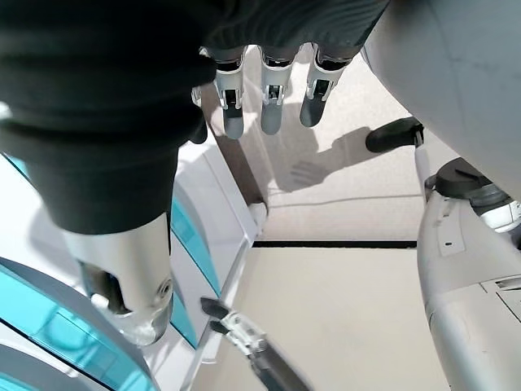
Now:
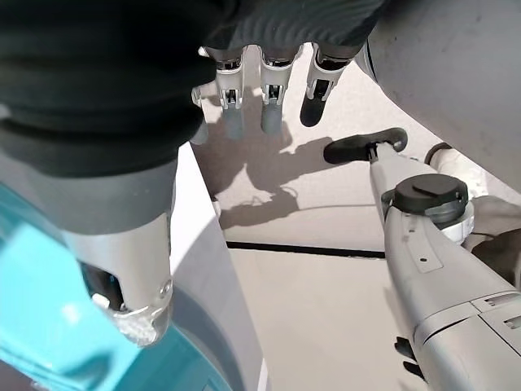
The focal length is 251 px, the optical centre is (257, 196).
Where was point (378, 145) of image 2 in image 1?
[423, 128]
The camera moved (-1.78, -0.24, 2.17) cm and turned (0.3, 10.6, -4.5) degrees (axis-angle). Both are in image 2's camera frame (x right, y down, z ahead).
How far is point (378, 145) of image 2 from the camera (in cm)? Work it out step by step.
Match in image 1: (423, 128)
Lens distortion: small
Corrected for the turn = (423, 128) rotated by (-0.3, -10.6, 4.5) degrees = (367, 146)
Parallax in x = 367 - 378 = -11 px
Pixels from centre = 367 - 257 = 110 px
Depth = (focal length * move right - pixels from centre * move ahead) / parallax = (251 * (-1.78) - 110 * 2.17) / (-11) = (-446.78 - 238.7) / (-11) = -685.48 / (-11) = 62.3 cm
